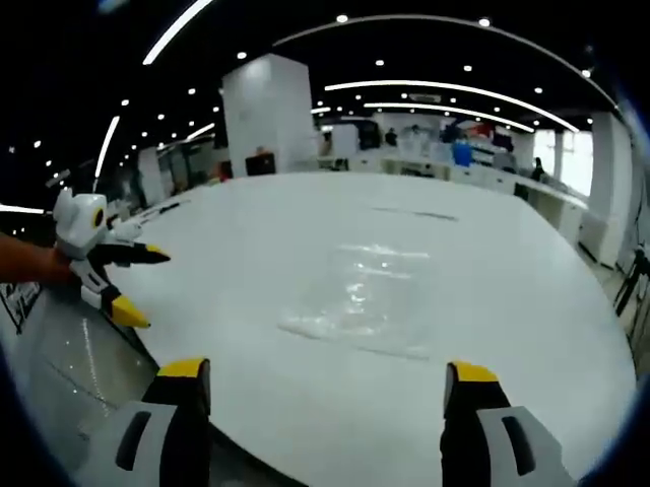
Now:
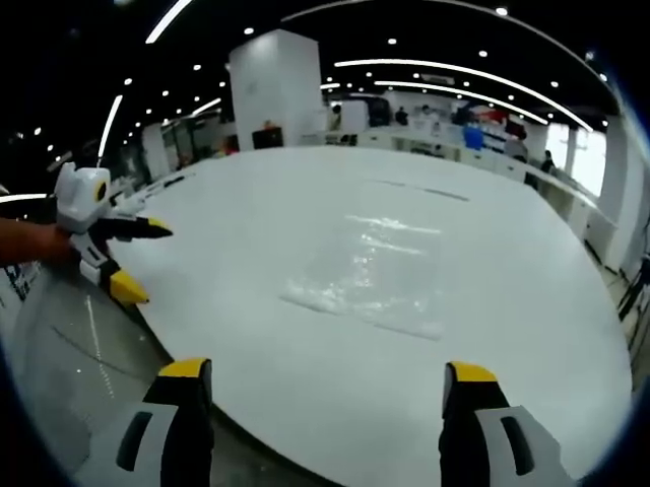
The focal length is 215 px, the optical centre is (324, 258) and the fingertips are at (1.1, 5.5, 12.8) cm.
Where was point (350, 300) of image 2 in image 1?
[343, 327]
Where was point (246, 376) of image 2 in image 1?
[243, 398]
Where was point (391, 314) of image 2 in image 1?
[383, 337]
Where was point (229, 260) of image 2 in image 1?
[225, 288]
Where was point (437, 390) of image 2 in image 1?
[435, 395]
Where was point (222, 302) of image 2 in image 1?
[220, 329]
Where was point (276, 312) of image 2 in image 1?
[272, 340]
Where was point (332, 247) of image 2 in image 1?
[325, 275]
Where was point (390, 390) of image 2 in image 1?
[384, 408]
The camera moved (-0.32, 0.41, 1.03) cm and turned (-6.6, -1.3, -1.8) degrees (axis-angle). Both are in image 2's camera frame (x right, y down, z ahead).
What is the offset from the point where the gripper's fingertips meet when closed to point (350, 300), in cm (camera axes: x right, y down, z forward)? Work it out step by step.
Same point in image 1: (343, 327)
Lens distortion: small
Corrected for the turn = (343, 327) rotated by (6.6, 1.3, 1.8) degrees = (346, 301)
Parallax in x = 346 - 350 = -4 px, too small to triangulate
Estimated depth: about 22.2 cm
Right of the camera: about 2.7 cm
Down from the camera: about 4.5 cm
Offset = (right, down, depth) - fingertips = (2.7, 4.5, 22.2) - (1.1, 5.5, 12.8) = (1.6, -1.0, 9.4) cm
Between the fingers? no
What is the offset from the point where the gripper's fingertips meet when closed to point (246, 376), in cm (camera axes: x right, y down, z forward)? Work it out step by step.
Same point in image 1: (243, 398)
Lens distortion: too large to triangulate
Estimated depth: about 15.6 cm
Right of the camera: about -6.8 cm
Down from the camera: about 10.2 cm
Offset = (right, down, depth) - fingertips = (-6.8, 10.2, 15.6) - (1.1, 5.5, 12.8) = (-7.9, 4.7, 2.8) cm
Between the fingers? no
